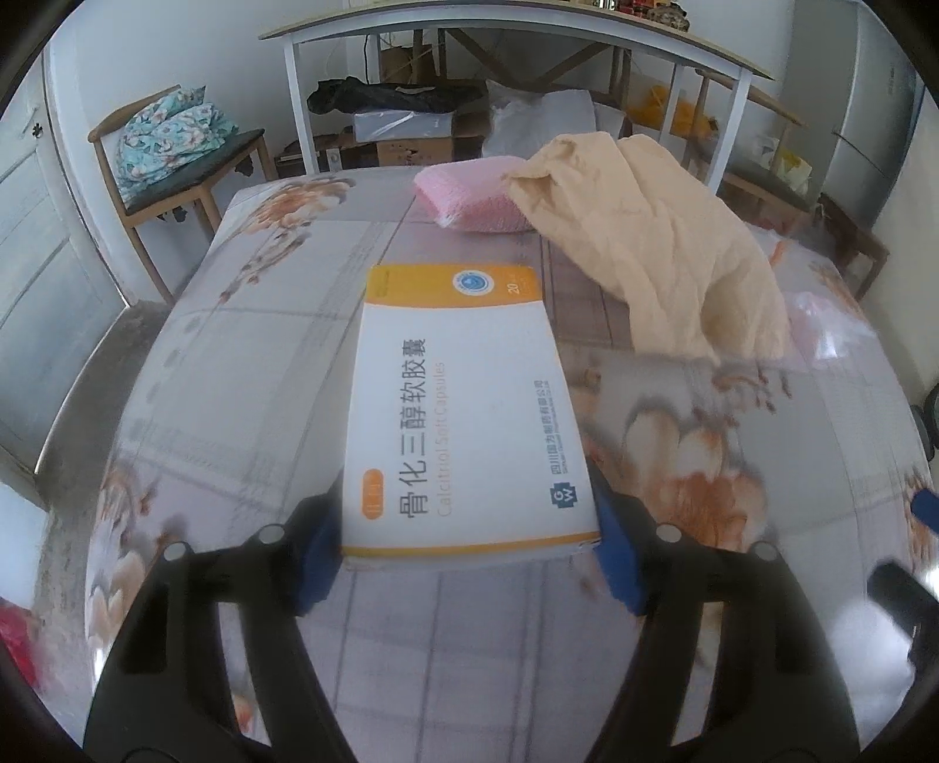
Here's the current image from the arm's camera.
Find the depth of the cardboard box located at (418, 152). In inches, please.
About 36.0 inches.
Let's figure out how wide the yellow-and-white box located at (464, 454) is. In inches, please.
I'd say 2.7 inches.
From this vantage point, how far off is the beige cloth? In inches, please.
Maybe 4.9 inches.
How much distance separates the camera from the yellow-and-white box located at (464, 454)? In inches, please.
It's about 3.8 inches away.
